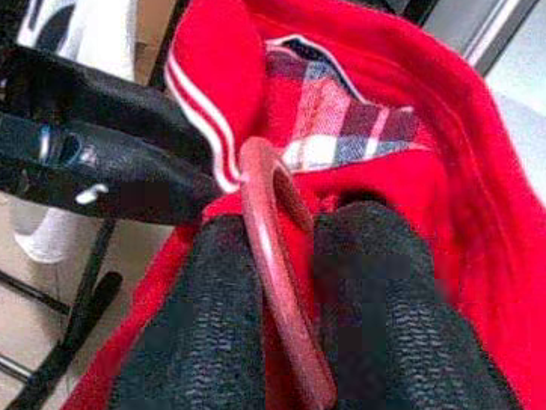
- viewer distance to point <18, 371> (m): 0.921
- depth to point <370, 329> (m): 0.066
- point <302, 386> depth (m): 0.071
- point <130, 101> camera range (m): 0.164
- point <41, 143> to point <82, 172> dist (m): 0.012
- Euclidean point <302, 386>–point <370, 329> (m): 0.011
